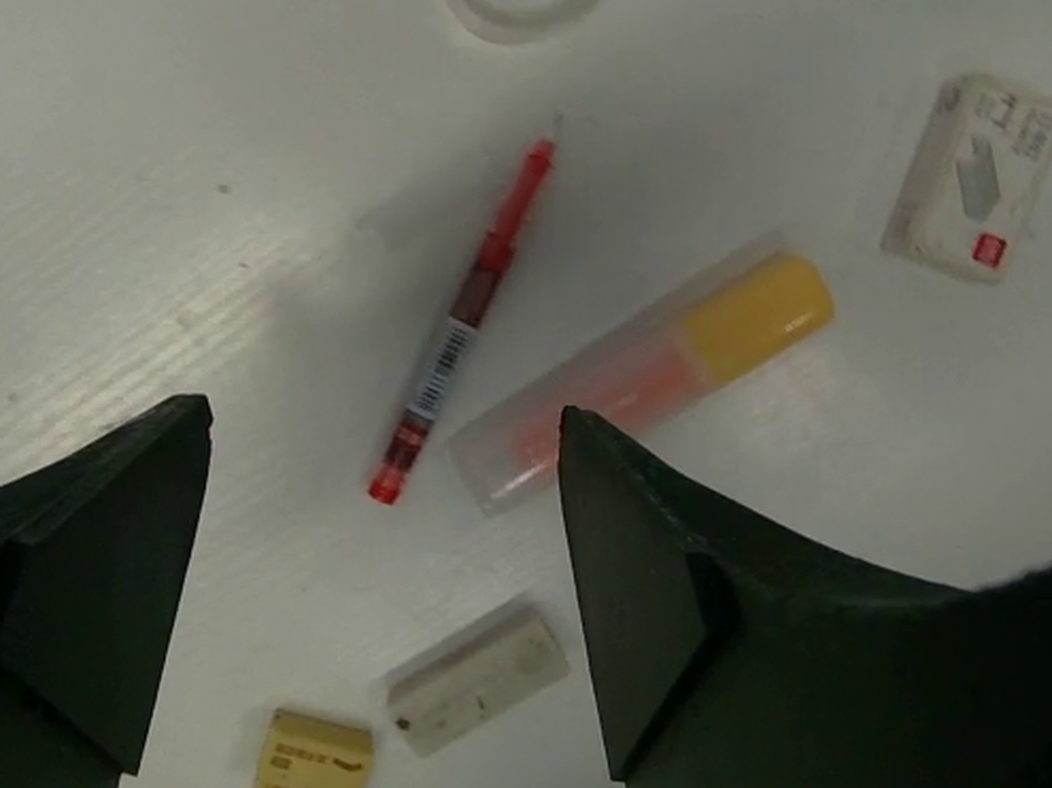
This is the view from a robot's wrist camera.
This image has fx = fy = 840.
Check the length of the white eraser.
Somewhere around 5.5 cm.
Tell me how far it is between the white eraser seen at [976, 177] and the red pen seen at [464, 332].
The distance is about 15.3 cm.
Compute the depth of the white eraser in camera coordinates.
The white eraser sits about 23.6 cm away.
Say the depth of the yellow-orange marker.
It's 23.8 cm away.
